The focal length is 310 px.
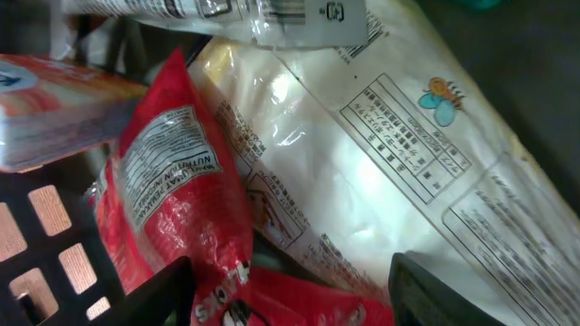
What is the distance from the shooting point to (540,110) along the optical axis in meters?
0.123

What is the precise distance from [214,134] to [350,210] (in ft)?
0.186

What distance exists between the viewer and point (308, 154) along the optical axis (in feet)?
0.363

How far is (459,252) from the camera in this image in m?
0.095

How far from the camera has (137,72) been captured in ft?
0.508

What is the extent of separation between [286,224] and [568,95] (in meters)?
0.123

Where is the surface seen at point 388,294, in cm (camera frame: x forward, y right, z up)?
(9.9, 3.2, -4.3)

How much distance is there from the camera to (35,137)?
10.0 centimetres

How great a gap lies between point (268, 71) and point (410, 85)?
5.0cm

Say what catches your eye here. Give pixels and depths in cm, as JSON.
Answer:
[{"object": "large white bag", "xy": [369, 163], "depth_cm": 10.2}]

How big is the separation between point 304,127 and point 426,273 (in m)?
0.060

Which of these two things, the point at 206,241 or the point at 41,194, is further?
the point at 41,194

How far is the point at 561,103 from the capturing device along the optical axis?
120mm

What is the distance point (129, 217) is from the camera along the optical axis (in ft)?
0.370

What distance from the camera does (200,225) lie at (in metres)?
0.096

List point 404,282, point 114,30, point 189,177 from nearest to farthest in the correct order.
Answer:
point 404,282
point 189,177
point 114,30

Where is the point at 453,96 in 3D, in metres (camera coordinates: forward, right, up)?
(0.098, 0.053, 0.021)

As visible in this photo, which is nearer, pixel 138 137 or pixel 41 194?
pixel 138 137
